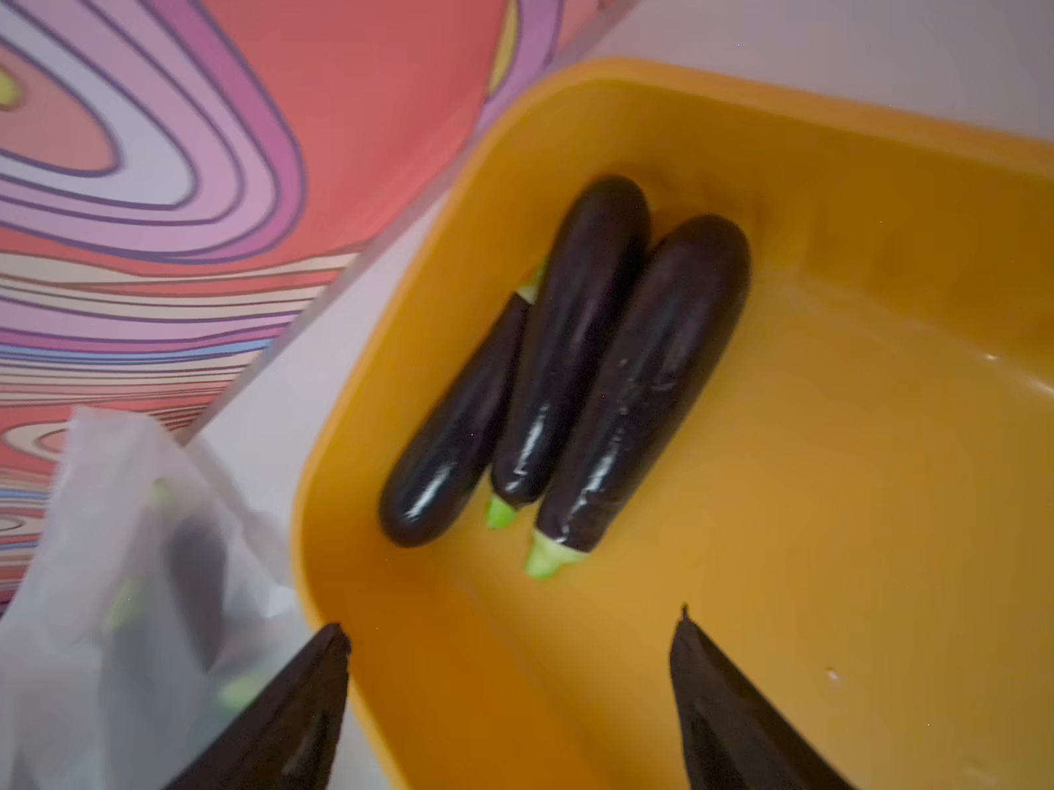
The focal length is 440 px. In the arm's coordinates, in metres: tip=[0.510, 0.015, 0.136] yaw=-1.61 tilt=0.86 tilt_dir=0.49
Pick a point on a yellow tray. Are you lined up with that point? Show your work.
Yellow tray: at (896, 511)
Where the gripper would land if lowered straight down: (648, 581)
Offset right in the image ≈ 0.088 m
Offset up in the image ≈ 0.027 m
Image right, in the arm's axes = (cos(yaw), sin(yaw)) = (cos(-1.61), sin(-1.61)) = (-0.039, -0.999)
Image up, in the arm's axes = (-sin(yaw), cos(yaw)) = (0.999, -0.039)
Move = offset right * image right + offset up * image up = 0.088 * (-0.039, -0.999) + 0.027 * (0.999, -0.039) = (0.024, -0.089) m
New position = tip + move = (0.510, 0.015) + (0.024, -0.089) = (0.534, -0.074) m
Distance to move = sqrt(0.024^2 + (-0.089)^2) = 0.092 m
Lined up (within 0.02 m)? 0.092 >= 0.02, so no
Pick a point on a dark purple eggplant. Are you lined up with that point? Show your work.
Dark purple eggplant: at (685, 305)
Where the gripper would land if lowered straight down: (648, 581)
Offset right in the image ≈ 0.030 m
Offset up in the image ≈ 0.098 m
Image right, in the arm's axes = (cos(yaw), sin(yaw)) = (cos(-1.61), sin(-1.61)) = (-0.039, -0.999)
Image up, in the arm's axes = (-sin(yaw), cos(yaw)) = (0.999, -0.039)
Move = offset right * image right + offset up * image up = 0.030 * (-0.039, -0.999) + 0.098 * (0.999, -0.039) = (0.097, -0.034) m
New position = tip + move = (0.510, 0.015) + (0.097, -0.034) = (0.607, -0.019) m
Distance to move = sqrt(0.097^2 + (-0.034)^2) = 0.103 m
Lined up (within 0.02 m)? 0.103 >= 0.02, so no
